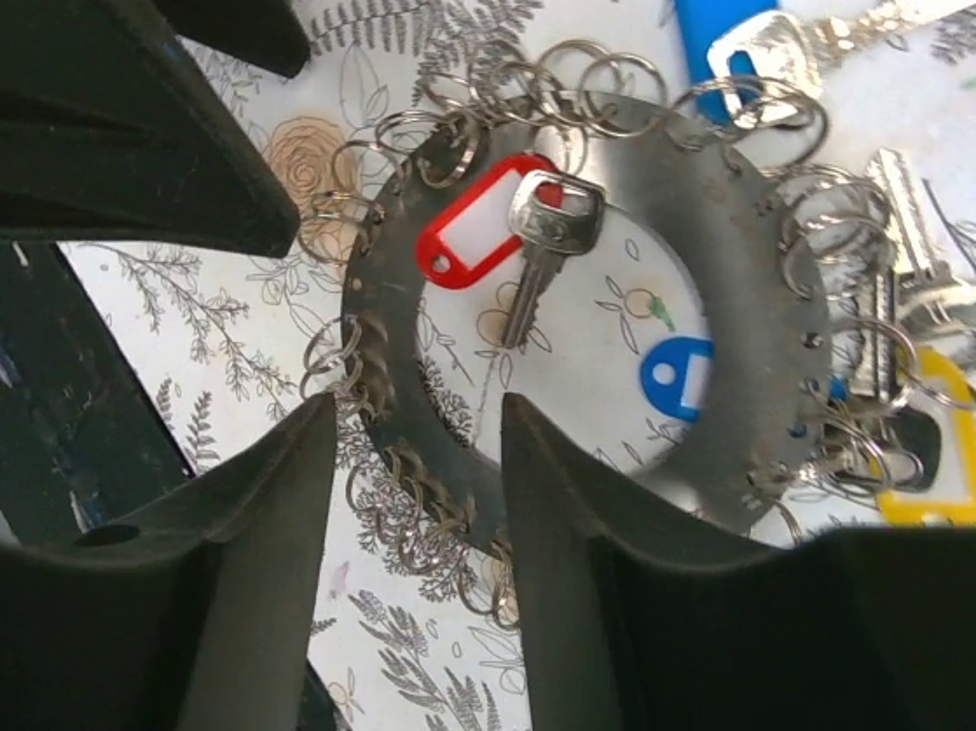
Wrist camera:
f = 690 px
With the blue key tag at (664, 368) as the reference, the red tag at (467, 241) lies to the left in the picture.
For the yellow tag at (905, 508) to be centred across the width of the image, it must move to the left.
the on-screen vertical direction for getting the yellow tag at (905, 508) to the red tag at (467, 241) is up
